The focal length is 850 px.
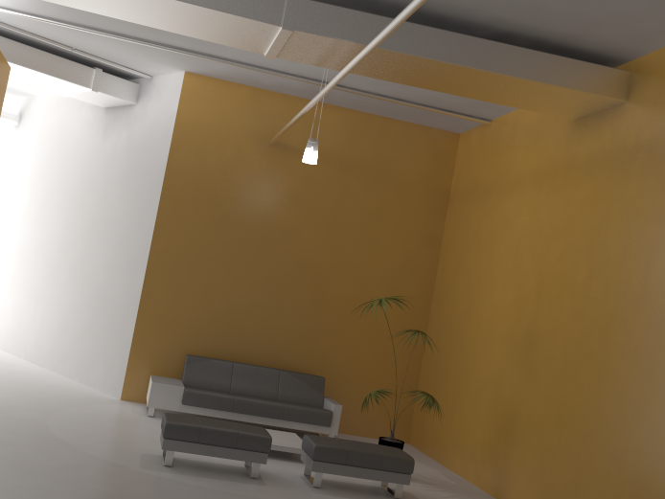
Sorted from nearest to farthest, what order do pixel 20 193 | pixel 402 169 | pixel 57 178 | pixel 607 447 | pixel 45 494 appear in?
pixel 45 494 < pixel 607 447 < pixel 402 169 < pixel 57 178 < pixel 20 193

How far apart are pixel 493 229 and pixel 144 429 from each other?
4.80m

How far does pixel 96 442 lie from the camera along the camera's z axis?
8.21 m

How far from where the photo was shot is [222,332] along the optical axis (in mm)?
11513

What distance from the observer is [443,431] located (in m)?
10.9

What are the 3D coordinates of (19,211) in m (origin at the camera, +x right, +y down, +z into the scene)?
(-5.47, -0.67, 14.69)

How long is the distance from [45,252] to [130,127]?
283 cm

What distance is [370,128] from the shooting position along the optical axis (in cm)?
1206

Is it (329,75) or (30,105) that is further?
(30,105)

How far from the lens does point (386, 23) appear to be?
756 cm

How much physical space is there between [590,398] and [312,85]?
5.47 metres

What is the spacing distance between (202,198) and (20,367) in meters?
3.91

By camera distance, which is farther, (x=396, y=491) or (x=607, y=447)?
(x=396, y=491)

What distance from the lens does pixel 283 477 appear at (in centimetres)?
825

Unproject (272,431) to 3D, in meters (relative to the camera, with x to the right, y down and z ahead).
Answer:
(-0.70, 2.12, 9.95)

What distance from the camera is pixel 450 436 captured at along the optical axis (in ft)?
35.0

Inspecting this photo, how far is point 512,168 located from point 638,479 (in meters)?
4.49

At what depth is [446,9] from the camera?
25.0 ft

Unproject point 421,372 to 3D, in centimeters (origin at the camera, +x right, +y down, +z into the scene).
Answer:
(125, 173, 1211)

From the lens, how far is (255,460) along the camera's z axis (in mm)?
7918

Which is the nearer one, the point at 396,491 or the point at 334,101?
the point at 396,491

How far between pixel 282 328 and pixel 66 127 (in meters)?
5.31

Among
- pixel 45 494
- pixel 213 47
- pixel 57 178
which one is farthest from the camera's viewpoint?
pixel 57 178
